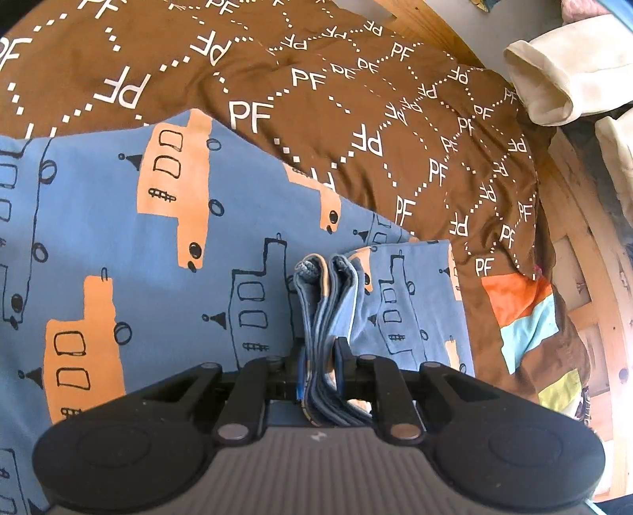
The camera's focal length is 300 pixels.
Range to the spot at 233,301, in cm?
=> 14.3
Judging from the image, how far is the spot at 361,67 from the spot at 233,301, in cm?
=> 29.3
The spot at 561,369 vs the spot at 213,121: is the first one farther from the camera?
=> Yes
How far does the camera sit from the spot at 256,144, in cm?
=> 16.9
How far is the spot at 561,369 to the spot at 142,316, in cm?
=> 46.6
